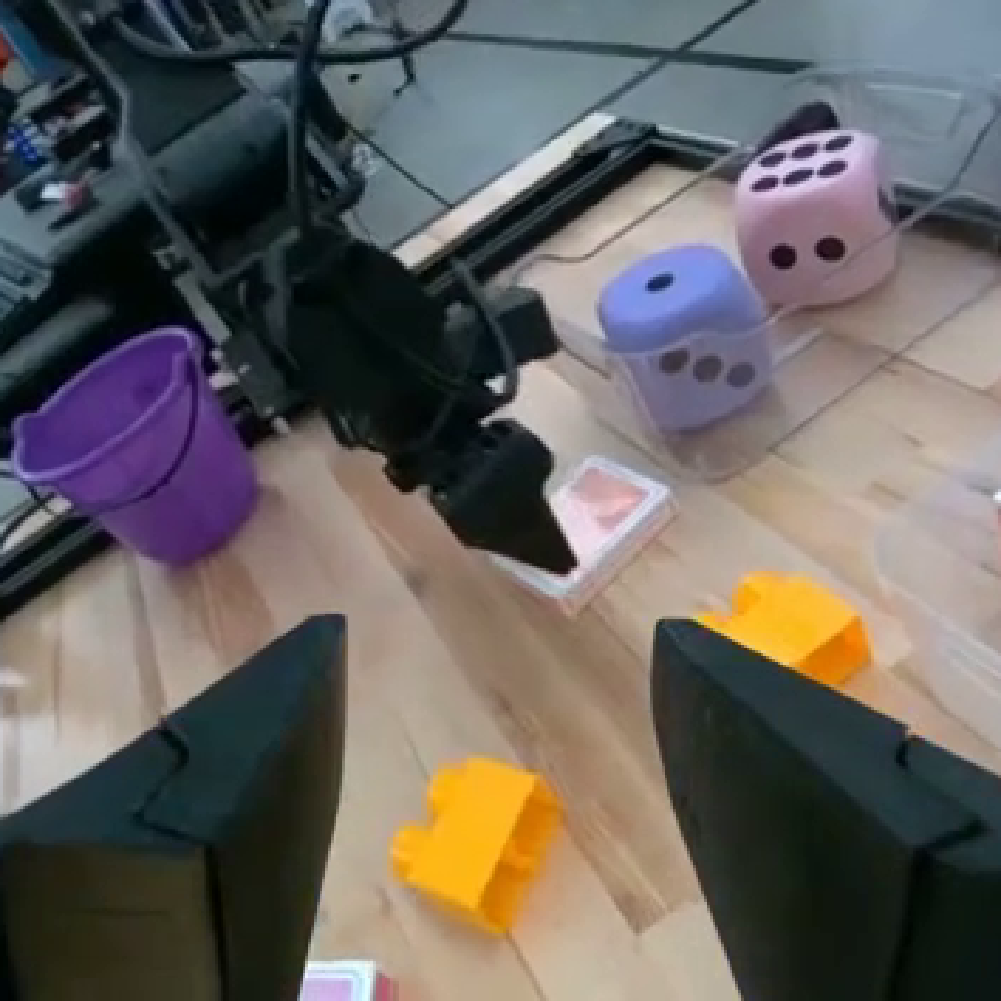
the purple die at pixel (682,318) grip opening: 8.5 cm.
